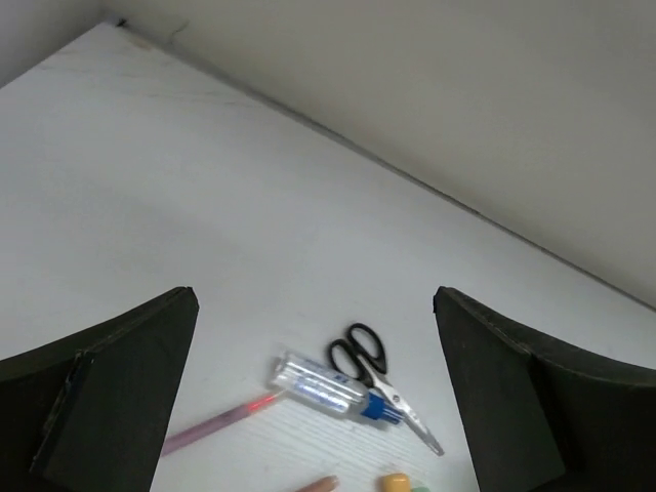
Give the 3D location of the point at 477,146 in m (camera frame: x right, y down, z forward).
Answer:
(0.202, -0.146, 0.552)

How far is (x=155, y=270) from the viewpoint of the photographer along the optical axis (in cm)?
39.4

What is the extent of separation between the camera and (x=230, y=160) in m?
0.499

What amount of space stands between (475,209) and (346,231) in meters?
0.246

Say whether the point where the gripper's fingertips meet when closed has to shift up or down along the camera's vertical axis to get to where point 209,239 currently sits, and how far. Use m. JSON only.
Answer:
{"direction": "up", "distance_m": 0.030}

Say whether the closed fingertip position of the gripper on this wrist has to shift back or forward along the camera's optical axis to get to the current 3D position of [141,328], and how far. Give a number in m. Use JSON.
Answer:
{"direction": "back", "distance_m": 0.041}

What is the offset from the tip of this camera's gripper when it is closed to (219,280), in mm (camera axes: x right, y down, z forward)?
(-109, 13, 264)

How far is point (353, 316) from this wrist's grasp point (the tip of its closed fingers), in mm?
306

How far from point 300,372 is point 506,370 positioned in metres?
0.300

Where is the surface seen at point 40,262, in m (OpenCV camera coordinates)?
(-0.262, 0.010, 0.359)

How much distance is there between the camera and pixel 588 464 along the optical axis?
2.60 inches

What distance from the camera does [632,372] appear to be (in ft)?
0.232

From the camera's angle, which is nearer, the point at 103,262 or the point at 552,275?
the point at 103,262

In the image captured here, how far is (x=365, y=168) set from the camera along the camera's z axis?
1.907 feet

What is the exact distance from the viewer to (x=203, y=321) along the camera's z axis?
1.265 feet

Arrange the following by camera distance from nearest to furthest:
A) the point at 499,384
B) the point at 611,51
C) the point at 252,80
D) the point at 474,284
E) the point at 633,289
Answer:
the point at 499,384 → the point at 611,51 → the point at 474,284 → the point at 252,80 → the point at 633,289

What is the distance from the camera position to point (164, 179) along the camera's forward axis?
450 millimetres

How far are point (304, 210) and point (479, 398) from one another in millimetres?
409

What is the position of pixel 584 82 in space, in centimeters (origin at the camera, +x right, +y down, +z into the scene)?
(28.8, -19.2, 45.0)

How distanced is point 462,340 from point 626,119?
49.5 centimetres

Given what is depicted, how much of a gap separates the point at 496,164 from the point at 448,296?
48.9cm

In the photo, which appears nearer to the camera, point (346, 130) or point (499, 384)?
point (499, 384)

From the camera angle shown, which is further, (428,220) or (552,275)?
(552,275)

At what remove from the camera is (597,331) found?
0.585 meters

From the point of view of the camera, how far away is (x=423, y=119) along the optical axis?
1.795ft

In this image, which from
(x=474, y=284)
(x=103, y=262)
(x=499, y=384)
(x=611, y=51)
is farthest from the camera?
(x=474, y=284)

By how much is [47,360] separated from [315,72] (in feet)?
1.754
